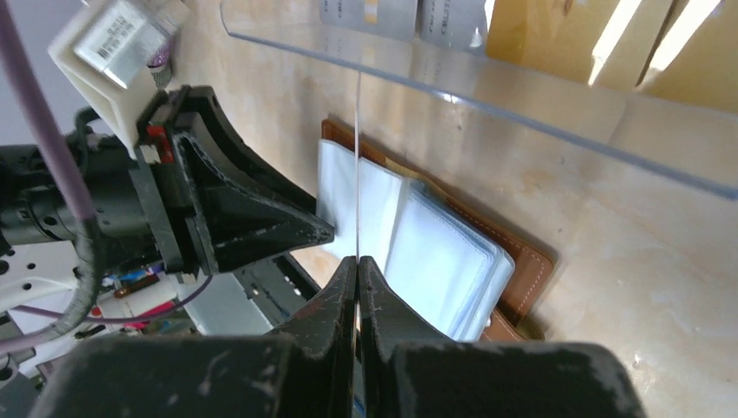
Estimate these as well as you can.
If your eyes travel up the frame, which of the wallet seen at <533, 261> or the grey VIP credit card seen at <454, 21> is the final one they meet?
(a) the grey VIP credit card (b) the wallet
(a) the grey VIP credit card
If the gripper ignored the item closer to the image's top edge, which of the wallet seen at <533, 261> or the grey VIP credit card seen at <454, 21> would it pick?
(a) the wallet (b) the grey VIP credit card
(a) the wallet
